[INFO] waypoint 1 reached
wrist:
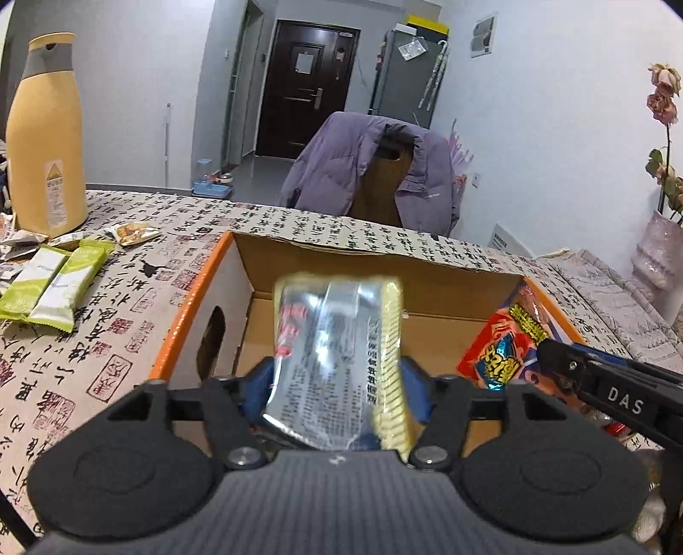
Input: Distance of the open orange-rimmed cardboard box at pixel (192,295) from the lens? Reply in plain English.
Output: I'd estimate 18.9 cm.
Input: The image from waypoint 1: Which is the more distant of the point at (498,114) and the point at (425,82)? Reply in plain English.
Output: The more distant is the point at (425,82).
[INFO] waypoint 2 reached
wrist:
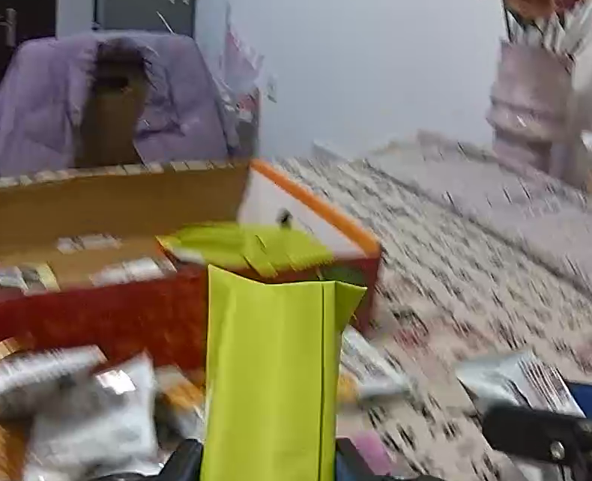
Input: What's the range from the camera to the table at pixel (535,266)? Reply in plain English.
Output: 56.4 cm or so.
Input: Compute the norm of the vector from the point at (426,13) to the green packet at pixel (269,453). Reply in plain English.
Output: Just about 130.5 cm.
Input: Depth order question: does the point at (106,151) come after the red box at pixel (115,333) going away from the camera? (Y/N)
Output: Y.
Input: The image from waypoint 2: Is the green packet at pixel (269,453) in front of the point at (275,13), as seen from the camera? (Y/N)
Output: Y.
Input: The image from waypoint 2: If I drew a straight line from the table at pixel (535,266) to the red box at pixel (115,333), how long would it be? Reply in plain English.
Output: About 44.7 cm.
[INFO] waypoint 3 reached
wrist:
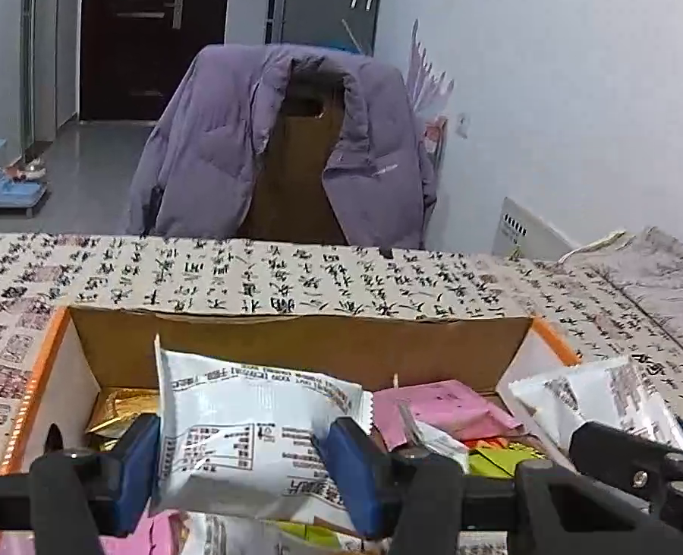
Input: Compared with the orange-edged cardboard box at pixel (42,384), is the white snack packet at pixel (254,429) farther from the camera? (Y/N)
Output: N.
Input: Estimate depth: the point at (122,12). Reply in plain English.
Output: Estimated at 399.3 cm.
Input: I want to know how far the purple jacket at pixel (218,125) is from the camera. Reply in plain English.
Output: Approximately 107.6 cm.
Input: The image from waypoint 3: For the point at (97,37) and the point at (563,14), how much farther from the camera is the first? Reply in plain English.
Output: 271.3 cm behind.
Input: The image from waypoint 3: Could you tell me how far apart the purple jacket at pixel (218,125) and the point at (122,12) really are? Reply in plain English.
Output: About 376.4 cm, straight-line.
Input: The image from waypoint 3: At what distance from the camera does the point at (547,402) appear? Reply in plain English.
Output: The camera is 20.6 cm from the point at (547,402).
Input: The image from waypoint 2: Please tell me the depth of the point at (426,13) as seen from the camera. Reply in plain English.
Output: Maybe 124.5 cm.
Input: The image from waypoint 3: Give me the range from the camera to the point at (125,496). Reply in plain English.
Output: That's 9.3 cm.
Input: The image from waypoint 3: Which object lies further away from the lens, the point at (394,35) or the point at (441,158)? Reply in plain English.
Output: The more distant is the point at (394,35).
